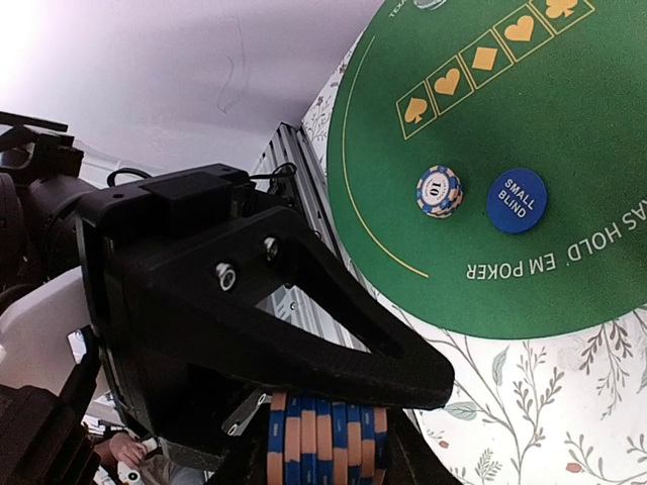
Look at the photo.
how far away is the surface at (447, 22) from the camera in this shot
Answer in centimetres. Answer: Roughly 30.6 centimeters.
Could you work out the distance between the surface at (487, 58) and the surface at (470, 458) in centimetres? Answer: Approximately 33.1 centimeters.
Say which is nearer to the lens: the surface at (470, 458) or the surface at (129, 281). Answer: That's the surface at (129, 281).
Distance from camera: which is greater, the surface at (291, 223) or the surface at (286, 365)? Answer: Farther: the surface at (291, 223)
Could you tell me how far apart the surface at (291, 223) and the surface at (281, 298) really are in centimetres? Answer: Somewhere around 37.0 centimeters.
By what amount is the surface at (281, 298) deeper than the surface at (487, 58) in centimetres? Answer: The surface at (281, 298) is 21.0 centimeters farther back.
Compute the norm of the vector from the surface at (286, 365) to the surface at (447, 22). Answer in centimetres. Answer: 37.9 centimeters
